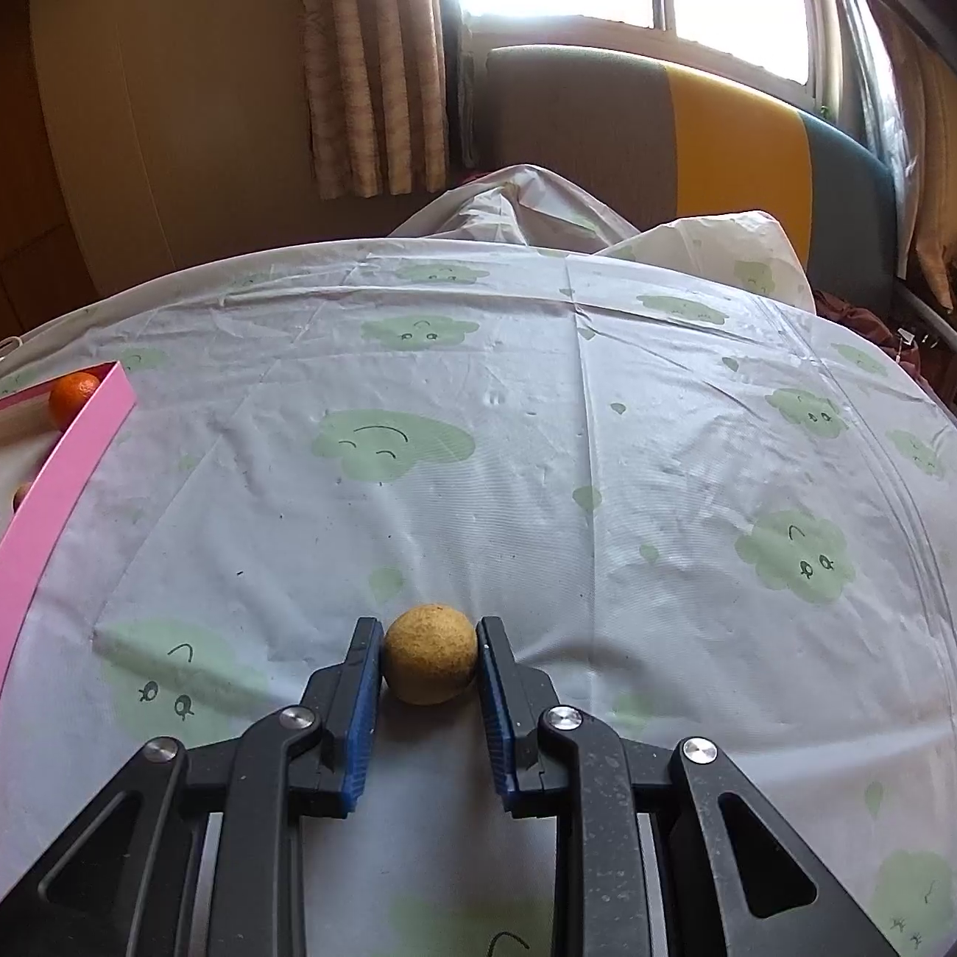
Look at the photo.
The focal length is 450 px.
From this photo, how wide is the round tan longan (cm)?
2.3 cm.
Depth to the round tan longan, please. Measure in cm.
10.5 cm.
